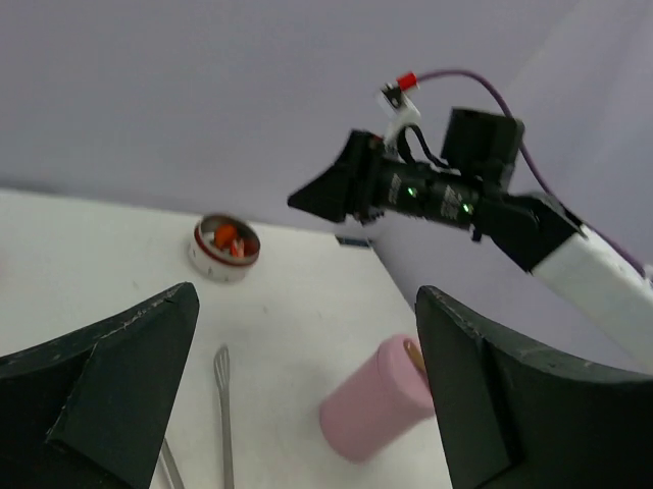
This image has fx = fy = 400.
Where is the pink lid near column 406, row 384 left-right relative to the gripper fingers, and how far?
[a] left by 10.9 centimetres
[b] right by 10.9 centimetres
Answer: b
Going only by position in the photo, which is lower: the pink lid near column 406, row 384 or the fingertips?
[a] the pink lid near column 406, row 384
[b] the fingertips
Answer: a
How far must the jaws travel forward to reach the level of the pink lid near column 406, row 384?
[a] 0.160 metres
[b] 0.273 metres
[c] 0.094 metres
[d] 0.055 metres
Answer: c
